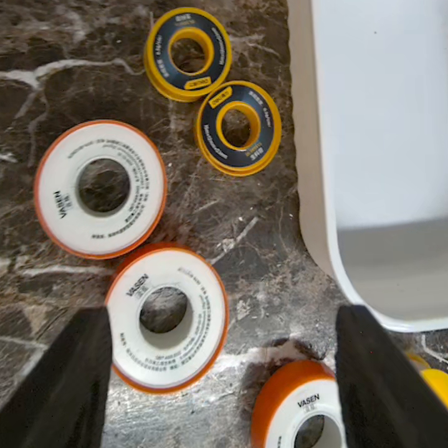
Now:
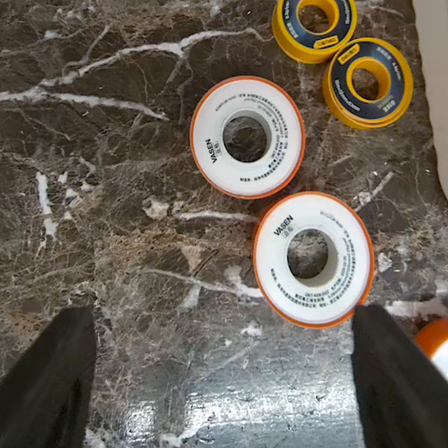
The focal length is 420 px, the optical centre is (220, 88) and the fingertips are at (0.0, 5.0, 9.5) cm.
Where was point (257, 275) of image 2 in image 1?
[110, 335]
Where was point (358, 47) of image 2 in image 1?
[231, 90]
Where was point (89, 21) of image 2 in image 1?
out of view
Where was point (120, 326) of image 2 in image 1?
out of view
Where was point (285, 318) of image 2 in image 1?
[133, 385]
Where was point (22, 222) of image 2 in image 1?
out of view
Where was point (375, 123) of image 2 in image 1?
[241, 171]
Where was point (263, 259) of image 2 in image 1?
[114, 321]
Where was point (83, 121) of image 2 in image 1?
out of view
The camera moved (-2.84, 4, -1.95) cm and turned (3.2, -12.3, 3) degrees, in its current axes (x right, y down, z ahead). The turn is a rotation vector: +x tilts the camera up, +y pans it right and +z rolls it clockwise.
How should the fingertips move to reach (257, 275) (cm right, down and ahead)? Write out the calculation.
Same point in image 1: (110, 335)
Lens distortion: small
With the camera's turn undone = (110, 335) rotated by (-3.2, 12.3, -3) degrees = (214, 363)
Shift in y = 363 - 275 = 88 px
Pixels from centre = 363 - 88 = 275 px
Depth = (focal length * move down - pixels from centre * move ahead) / shift = (420 * 4 - 275 * (-1.95)) / 88 = (1680 - (-536.25)) / 88 = 2216.25 / 88 = 25.2 cm
Right of the camera ≈ 2.2 cm
Down from the camera ≈ 10.5 cm
From the fingertips = (right, down, depth) - fingertips = (2.2, 10.5, 25.2) - (0.0, 5.0, 9.5) = (2.2, 5.5, 15.7) cm
Would closing now pinch that exact spot? no
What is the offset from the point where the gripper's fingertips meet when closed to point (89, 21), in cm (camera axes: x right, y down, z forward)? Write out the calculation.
Same point in image 1: out of view, so can't triangulate
Depth ≈ 29.8 cm
Right of the camera ≈ -9.3 cm
Down from the camera ≈ -4.5 cm
From the fingertips = (right, down, depth) - fingertips = (-9.3, -4.5, 29.8) - (0.0, 5.0, 9.5) = (-9.3, -9.5, 20.3) cm
Would closing now pinch that exact spot? no
